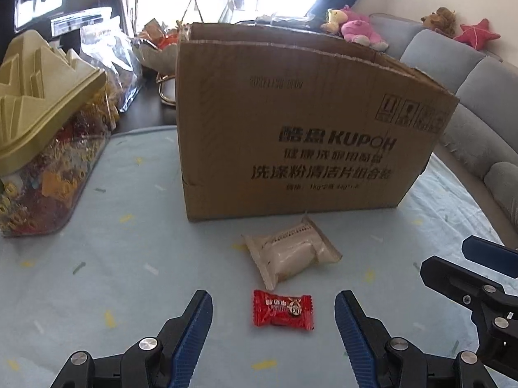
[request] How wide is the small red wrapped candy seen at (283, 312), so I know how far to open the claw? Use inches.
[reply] 0.8 inches
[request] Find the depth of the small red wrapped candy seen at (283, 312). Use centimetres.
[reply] 16.1 centimetres
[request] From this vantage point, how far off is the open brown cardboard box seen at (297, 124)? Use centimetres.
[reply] 15.8 centimetres
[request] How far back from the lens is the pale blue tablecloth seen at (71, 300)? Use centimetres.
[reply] 14.6 centimetres
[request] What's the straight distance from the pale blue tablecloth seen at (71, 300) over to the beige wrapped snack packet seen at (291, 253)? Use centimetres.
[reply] 17.8 centimetres
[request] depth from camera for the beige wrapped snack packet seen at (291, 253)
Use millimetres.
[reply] 180 millimetres
